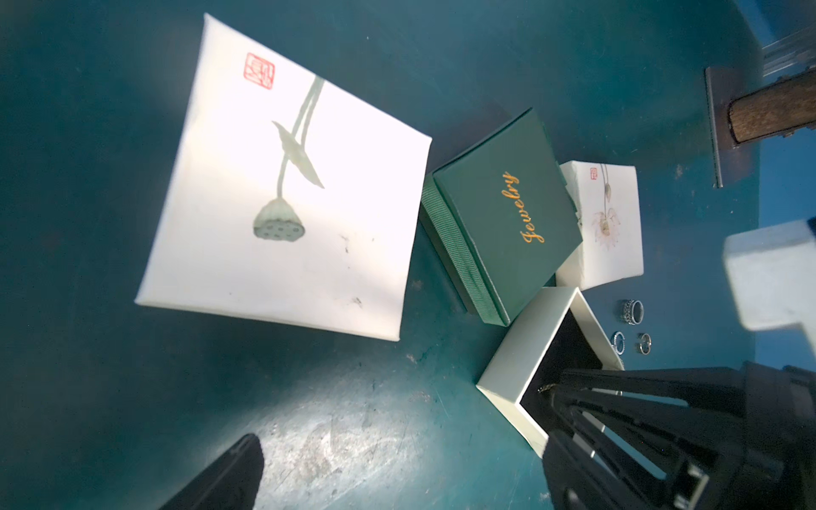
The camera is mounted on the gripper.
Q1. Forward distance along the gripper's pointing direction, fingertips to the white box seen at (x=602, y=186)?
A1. Approximately 15.3 centimetres.

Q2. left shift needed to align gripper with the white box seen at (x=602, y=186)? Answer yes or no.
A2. No.

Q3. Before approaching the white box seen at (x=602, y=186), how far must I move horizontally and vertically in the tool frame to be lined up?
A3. 14.7 centimetres to the right; 4.3 centimetres up.

